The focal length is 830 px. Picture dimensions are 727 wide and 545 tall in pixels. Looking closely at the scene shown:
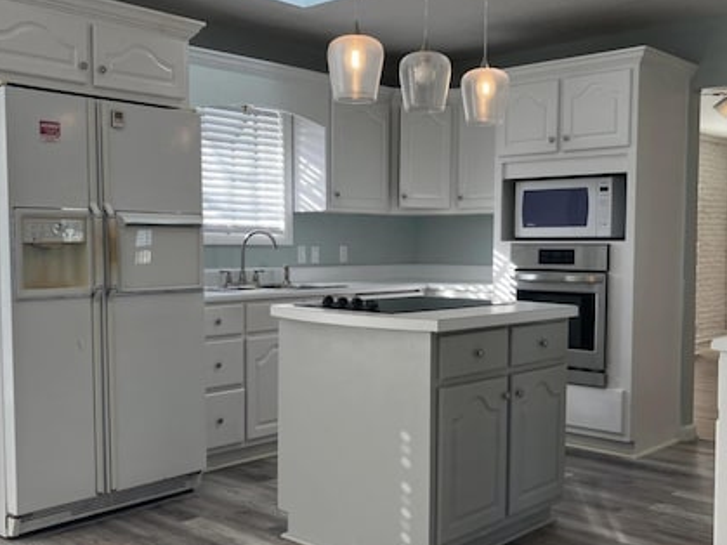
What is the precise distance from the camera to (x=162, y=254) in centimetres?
361

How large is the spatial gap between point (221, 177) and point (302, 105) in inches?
26.5

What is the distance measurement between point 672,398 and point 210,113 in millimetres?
3162

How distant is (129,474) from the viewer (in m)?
3.54

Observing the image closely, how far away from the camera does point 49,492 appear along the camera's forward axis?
3.28m

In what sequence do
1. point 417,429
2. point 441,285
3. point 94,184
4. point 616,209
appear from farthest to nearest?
point 441,285 > point 616,209 > point 94,184 > point 417,429

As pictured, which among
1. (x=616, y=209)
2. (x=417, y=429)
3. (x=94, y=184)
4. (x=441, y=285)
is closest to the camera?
(x=417, y=429)

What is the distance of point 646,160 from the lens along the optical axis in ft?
14.8

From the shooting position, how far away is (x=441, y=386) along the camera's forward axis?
2781 mm

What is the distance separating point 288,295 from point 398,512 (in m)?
1.85

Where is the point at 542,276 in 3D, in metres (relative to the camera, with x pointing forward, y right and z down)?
(4.80, 1.03, 0.02)

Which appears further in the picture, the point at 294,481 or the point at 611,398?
the point at 611,398

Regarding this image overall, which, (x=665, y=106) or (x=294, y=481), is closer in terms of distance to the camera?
(x=294, y=481)

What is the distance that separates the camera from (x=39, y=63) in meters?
3.25

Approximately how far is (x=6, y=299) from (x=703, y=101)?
6.33 metres

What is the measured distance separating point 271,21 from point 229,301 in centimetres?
170

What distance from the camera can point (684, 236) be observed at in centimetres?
490

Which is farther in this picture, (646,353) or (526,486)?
(646,353)

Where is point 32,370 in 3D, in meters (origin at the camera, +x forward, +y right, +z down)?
(3.21, -1.28, 0.38)

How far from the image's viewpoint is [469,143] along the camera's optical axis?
553 cm

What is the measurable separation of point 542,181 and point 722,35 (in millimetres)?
1291

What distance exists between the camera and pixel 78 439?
133 inches

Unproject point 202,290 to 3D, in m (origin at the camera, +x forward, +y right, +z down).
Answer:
(3.81, -0.74, 0.08)
